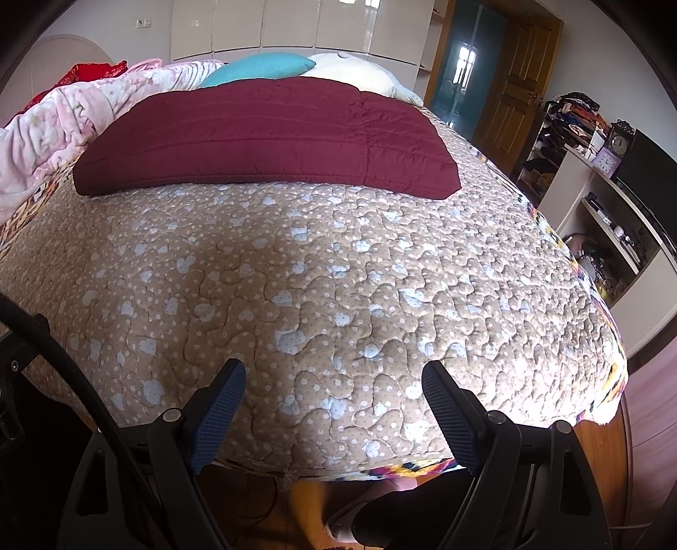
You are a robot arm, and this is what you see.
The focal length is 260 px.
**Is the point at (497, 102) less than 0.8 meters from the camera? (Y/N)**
N

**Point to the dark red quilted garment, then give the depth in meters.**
(271, 138), 0.212 meters

